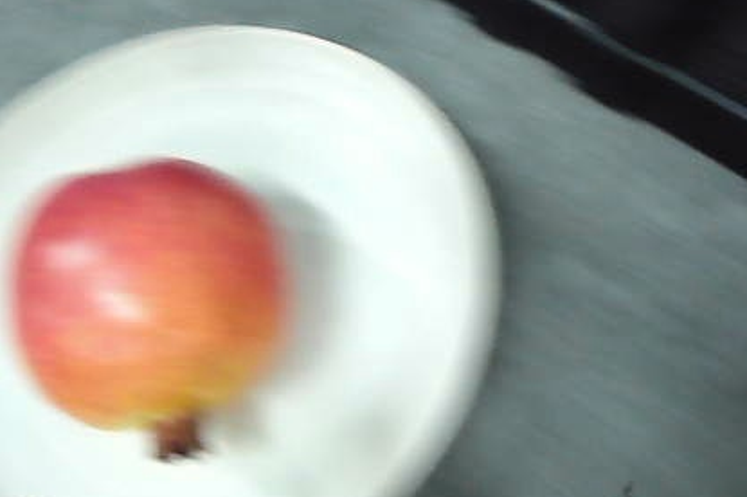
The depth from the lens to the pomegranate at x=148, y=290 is 7.7 inches.
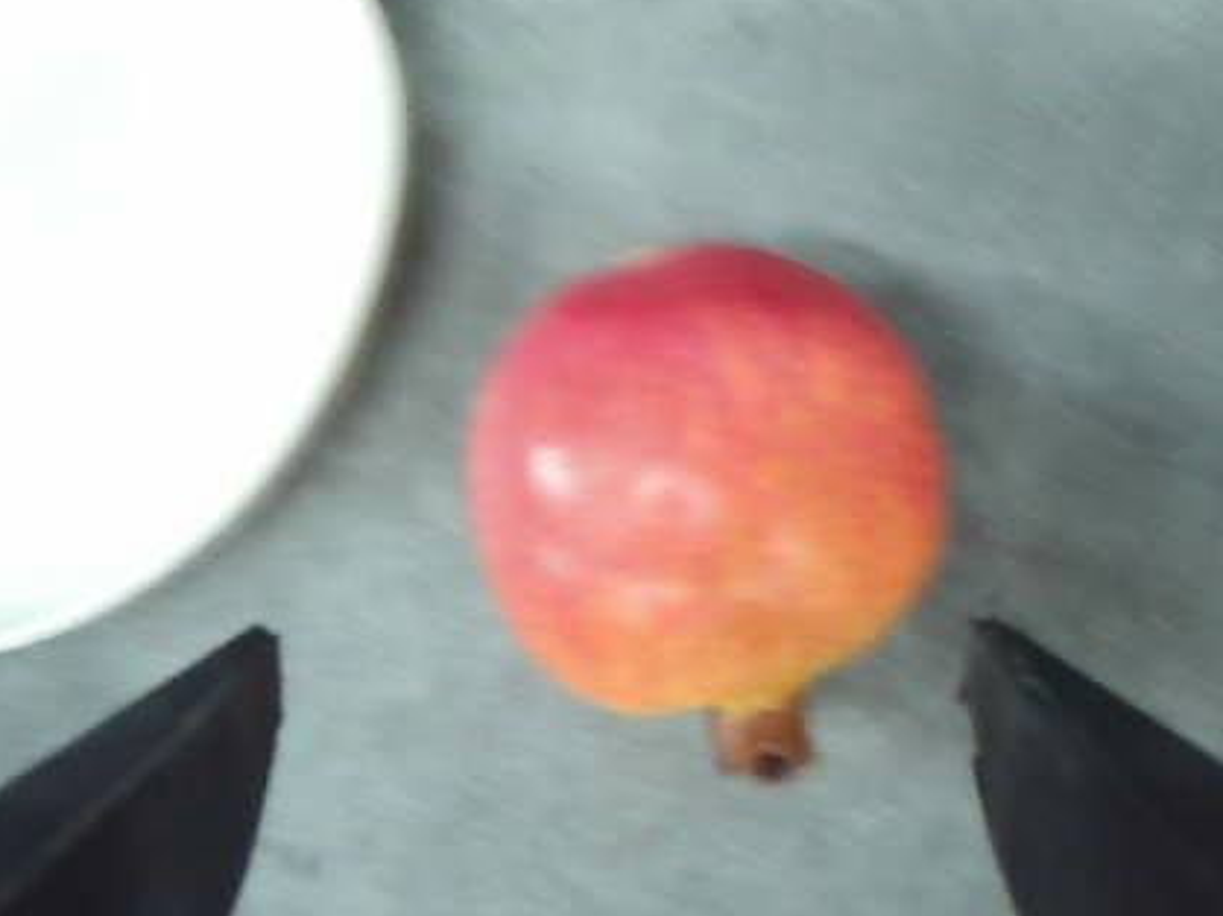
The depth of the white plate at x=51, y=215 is 13.5 inches.
